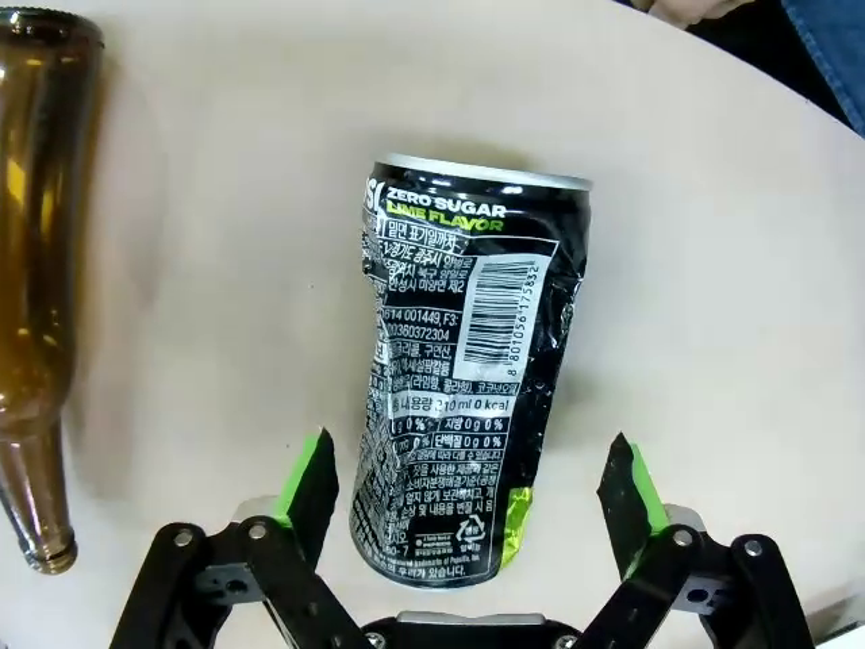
Question: Find the depth of the crushed black can. Round it.
Answer: around 11 cm

Question: Tell me if the crushed black can would slide into a 1.7 cm opening without touching the sides. Reply YES or NO.
Answer: NO

